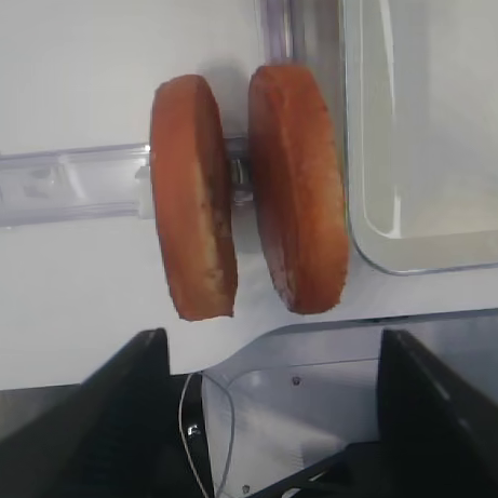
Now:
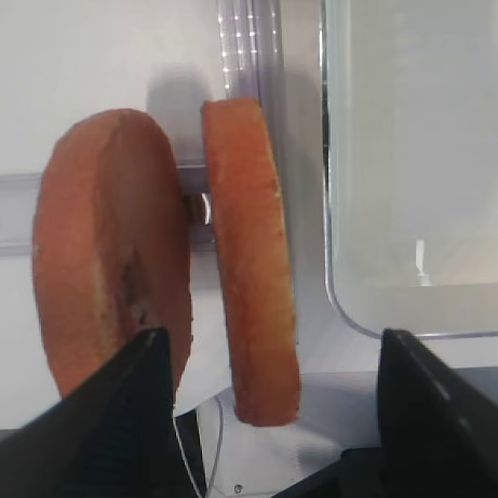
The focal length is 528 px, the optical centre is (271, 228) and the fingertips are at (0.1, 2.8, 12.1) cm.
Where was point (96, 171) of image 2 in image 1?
[193, 105]
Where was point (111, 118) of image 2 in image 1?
[192, 77]
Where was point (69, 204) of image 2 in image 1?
[176, 125]
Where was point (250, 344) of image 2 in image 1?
[312, 220]
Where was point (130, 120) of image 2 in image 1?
[202, 82]
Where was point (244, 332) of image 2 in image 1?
[308, 210]
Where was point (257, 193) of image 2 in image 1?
[313, 114]
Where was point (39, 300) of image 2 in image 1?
[155, 196]
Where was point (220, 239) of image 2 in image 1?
[287, 148]
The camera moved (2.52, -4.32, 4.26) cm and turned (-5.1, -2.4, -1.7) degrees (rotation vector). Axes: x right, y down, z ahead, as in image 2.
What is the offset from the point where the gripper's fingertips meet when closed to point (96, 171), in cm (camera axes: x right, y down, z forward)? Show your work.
Same point in image 1: (193, 105)
Lens distortion: small
Without the rotation = (193, 105) rotated by (5.1, 2.4, 1.7) degrees = (218, 53)
Parallax in x = 218 − 96 = 122 px
Pixels from centre = 218 − 271 = -53 px
Depth = (focal length × move right − pixels from centre × move ahead) ÷ parallax = (528 × 2.52 − (-53) × 4.26) ÷ 122 = (1330.56 − (-225.78)) ÷ 122 = 1556.34 ÷ 122 = 12.8 cm
Right of the camera = (x − centre x) × depth ÷ focal length = (96 − 271) × 12.8 ÷ 528 = -4.2 cm
Down from the camera = (y − centre y) × depth ÷ focal length = (171 − 228) × 12.8 ÷ 528 = -1.4 cm
From the fingertips = (right, down, depth) − fingertips = (-4.2, -1.4, 12.8) − (0.1, 2.8, 12.1) = (-4.3, -4.2, 0.7) cm
Is that point where the fingertips would close? no
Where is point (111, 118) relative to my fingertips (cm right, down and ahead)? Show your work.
Same point in image 1: (192, 77)
Lens distortion: small
Without the rotation = (192, 77) rotated by (5.1, 2.4, 1.7) degrees = (218, 24)
Parallax in x = 218 − 111 = 107 px
Pixels from centre = 218 − 271 = -53 px
Depth = (focal length × move right − pixels from centre × move ahead) ÷ parallax = (528 × 2.52 − (-53) × 4.26) ÷ 107 = (1330.56 − (-225.78)) ÷ 107 = 1556.34 ÷ 107 = 14.5 cm
Right of the camera = (x − centre x) × depth ÷ focal length = (111 − 271) × 14.5 ÷ 528 = -4.4 cm
Down from the camera = (y − centre y) × depth ÷ focal length = (118 − 228) × 14.5 ÷ 528 = -3.0 cm
From the fingertips = (right, down, depth) − fingertips = (-4.4, -3.0, 14.5) − (0.1, 2.8, 12.1) = (-4.5, -5.8, 2.4) cm
Is that point where the fingertips would close? no
